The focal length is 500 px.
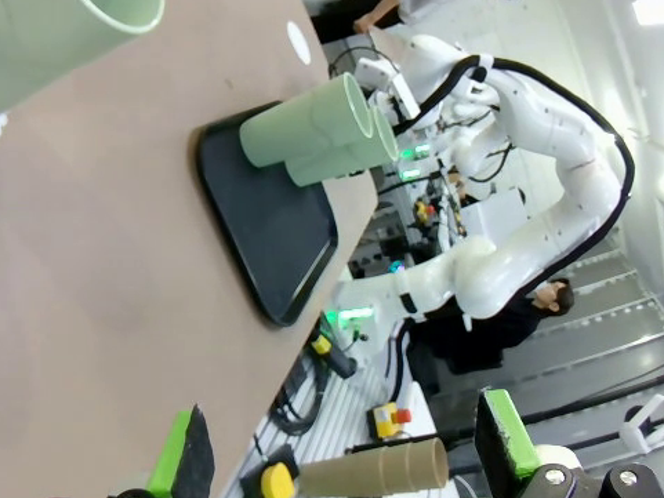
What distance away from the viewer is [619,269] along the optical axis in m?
4.753

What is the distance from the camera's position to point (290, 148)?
0.629 metres

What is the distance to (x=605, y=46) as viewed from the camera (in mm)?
3697

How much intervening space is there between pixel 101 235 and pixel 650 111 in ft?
13.631

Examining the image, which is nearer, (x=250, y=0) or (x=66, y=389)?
(x=66, y=389)

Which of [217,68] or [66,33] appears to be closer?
[66,33]

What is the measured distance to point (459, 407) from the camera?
3.995m

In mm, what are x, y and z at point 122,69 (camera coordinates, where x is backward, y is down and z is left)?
(-446, -177, 207)

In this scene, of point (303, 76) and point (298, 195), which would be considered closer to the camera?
point (298, 195)

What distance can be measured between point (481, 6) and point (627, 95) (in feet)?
5.910

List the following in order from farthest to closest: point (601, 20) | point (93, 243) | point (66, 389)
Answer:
point (601, 20) > point (93, 243) > point (66, 389)

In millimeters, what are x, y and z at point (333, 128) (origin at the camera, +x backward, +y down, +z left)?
(-595, -145, -2)

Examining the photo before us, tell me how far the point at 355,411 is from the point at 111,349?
857 mm

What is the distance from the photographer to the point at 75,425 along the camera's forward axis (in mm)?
304

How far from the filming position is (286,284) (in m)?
0.659

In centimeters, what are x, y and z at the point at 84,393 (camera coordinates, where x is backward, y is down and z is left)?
(-32.0, 10.5, 17.6)

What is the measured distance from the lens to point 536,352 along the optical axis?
4.268m

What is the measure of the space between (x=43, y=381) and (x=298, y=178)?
53.2cm

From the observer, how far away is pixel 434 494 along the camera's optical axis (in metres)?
1.311

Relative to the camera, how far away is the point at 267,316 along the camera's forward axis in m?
0.597

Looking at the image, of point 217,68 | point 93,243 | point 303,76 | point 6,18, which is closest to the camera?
point 6,18

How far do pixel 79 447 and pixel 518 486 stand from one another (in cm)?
31.1

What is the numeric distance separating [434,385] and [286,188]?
2228 millimetres
